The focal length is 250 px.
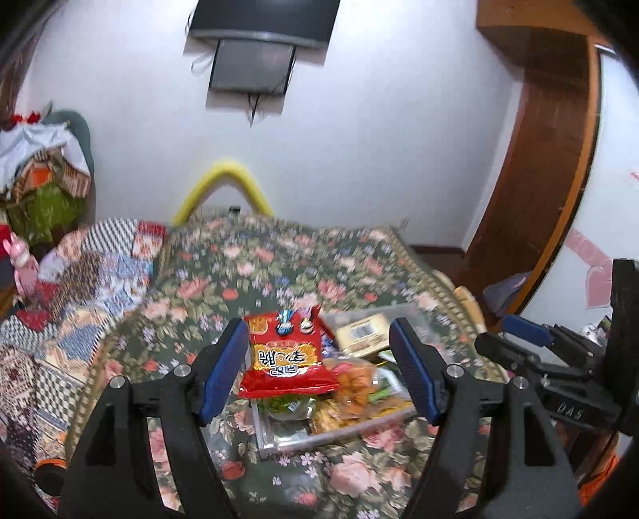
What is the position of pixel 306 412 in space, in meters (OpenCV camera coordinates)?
(-0.013, 0.143, 0.195)

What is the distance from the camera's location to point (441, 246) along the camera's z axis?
6.850ft

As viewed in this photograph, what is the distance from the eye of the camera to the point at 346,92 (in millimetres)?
1142

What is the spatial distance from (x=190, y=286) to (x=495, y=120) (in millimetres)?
2345

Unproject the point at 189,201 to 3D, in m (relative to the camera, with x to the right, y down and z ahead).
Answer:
(-0.744, -0.325, 1.229)

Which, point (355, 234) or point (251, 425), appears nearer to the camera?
point (251, 425)

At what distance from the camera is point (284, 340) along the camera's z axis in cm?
23.8

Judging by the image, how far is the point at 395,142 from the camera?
139.5 centimetres

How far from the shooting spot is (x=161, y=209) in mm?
1210

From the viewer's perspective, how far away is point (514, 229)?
1554 mm

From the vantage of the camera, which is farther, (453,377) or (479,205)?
(479,205)

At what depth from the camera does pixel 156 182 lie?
1.115 m

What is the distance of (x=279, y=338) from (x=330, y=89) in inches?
52.51

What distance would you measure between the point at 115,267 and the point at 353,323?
75.2 cm

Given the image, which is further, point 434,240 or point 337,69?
point 434,240

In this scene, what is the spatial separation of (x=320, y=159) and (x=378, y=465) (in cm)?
140.6

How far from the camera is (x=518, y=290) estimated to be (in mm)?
1272
